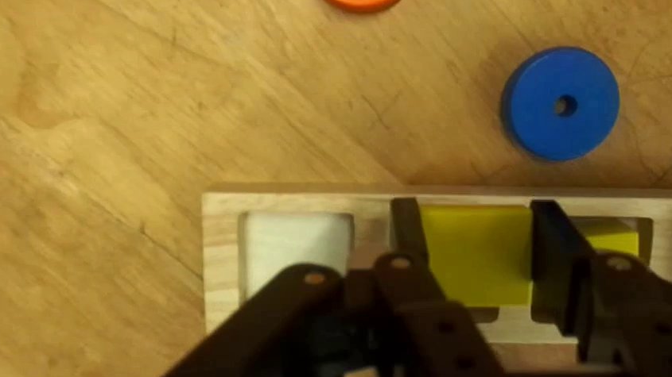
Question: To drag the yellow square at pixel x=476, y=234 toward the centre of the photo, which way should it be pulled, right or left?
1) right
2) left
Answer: 2

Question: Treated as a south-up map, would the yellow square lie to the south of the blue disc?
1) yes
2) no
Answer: 2

